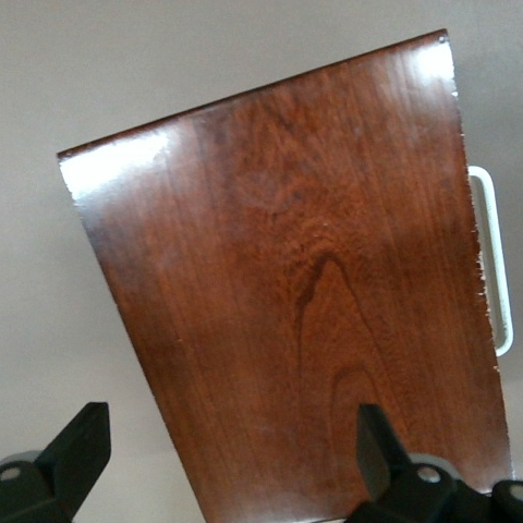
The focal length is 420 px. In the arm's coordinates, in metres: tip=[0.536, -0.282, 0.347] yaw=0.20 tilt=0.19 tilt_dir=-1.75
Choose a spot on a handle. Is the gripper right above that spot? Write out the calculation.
Handle: pixel (479, 179)
Where the gripper would land: (258, 301)
Gap right in the picture ≈ 0.168 m
Gap up in the picture ≈ 0.079 m
Picture right, in the arm's axes = (cos(yaw), sin(yaw)) = (cos(0.20), sin(0.20)) = (0.980, 0.199)
Picture up, in the arm's axes = (-sin(yaw), cos(yaw)) = (-0.199, 0.980)
Move = gap right * picture right + gap up * picture up = 0.168 * (0.980, 0.199) + 0.079 * (-0.199, 0.980) = (0.149, 0.111) m
New position = tip + move = (0.536, -0.282) + (0.149, 0.111) = (0.685, -0.171) m
Length of the move = sqrt(0.149^2 + 0.111^2) = 0.186 m
Lined up (within 0.02 m)? 0.186 >= 0.02, so no
